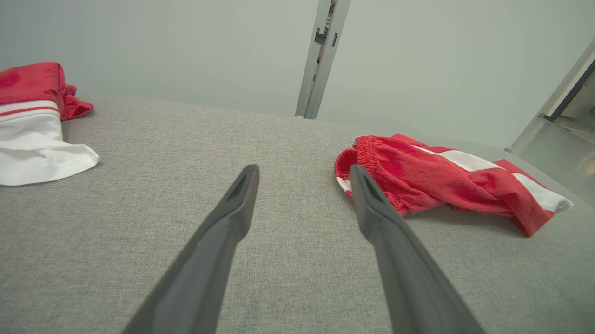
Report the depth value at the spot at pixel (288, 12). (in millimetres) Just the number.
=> 570
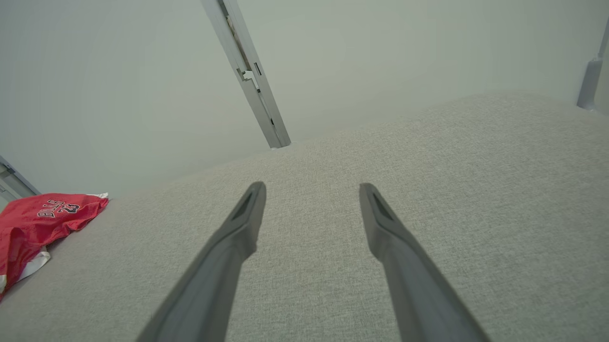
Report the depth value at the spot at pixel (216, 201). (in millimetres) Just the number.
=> 359
